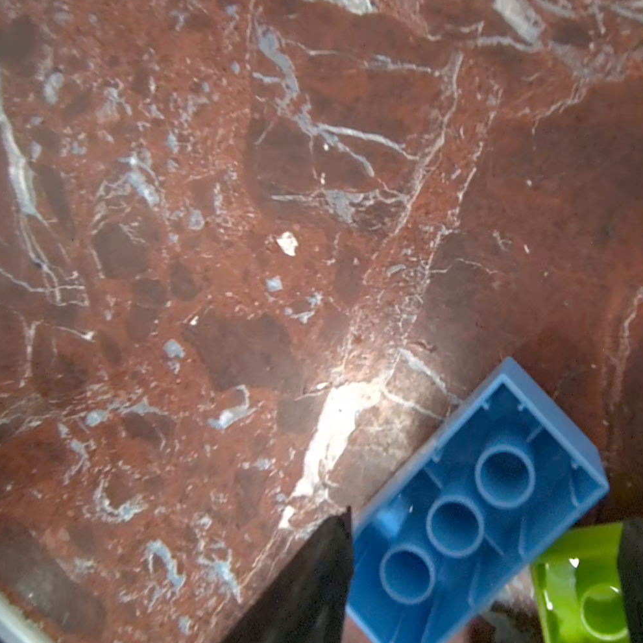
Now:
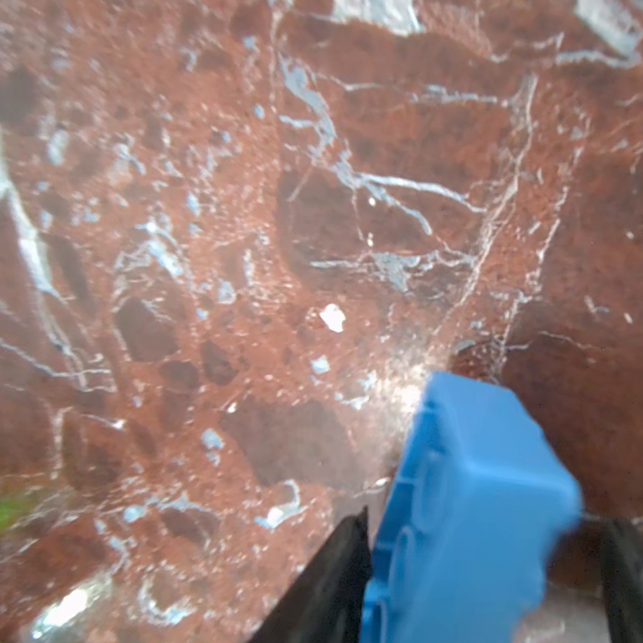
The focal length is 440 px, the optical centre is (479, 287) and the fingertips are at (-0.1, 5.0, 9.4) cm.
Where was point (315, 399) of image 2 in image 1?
[268, 313]
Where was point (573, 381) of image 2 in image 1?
[481, 300]
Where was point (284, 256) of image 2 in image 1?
[249, 190]
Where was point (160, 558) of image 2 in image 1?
[117, 459]
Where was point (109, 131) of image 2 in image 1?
[101, 76]
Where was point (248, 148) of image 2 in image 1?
[223, 98]
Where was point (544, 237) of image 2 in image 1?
[463, 182]
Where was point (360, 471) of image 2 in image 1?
[303, 377]
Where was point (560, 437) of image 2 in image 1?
[470, 347]
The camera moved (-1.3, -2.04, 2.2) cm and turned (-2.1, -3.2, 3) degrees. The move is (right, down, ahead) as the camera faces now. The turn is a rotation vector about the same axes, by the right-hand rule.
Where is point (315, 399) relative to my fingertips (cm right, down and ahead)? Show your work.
In image 1: (268, 313)
Lens distortion: small
Corrected for the turn = (268, 313) rotated by (2.1, 3.2, -3) degrees = (299, 306)
Shift in y = 306 − 399 = -93 px
Pixels from centre = 306 − 287 = 19 px
Depth = (focal length × move down − pixels from centre × move ahead) ÷ shift = (440 × (-2.04) − 19 × 2.2) ÷ (-93) = (-897.6 − 41.8) ÷ (-93) = -939.4 ÷ (-93) = 10.1 cm
Right of the camera ≈ -3.8 cm
Down from the camera ≈ 2.4 cm
From the fingertips = (right, down, depth) − fingertips = (-3.8, 2.4, 10.1) − (-0.1, 5.0, 9.4) = (-3.7, -2.6, 0.7) cm
Between the fingers? no
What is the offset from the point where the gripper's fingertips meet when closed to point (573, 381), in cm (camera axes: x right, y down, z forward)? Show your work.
In image 1: (481, 300)
Lens distortion: small
Corrected for the turn = (481, 300) rotated by (2.1, 3.2, -3) degrees = (506, 283)
Shift in y = 283 − 381 = -98 px
Pixels from centre = 283 − 287 = -4 px
Depth = (focal length × move down − pixels from centre × move ahead) ÷ shift = (440 × (-2.04) − (-4) × 2.2) ÷ (-98) = (-897.6 − (-8.8)) ÷ (-98) = -888.8 ÷ (-98) = 9.1 cm
Right of the camera = (x − centre x) × depth ÷ focal length = (573 − 479) × 9.1 ÷ 440 = 1.9 cm
Down from the camera = (y − centre y) × depth ÷ focal length = (381 − 287) × 9.1 ÷ 440 = 1.9 cm
From the fingertips = (right, down, depth) − fingertips = (1.9, 1.9, 9.1) − (-0.1, 5.0, 9.4) = (2.0, -3.1, -0.3) cm
Between the fingers? no
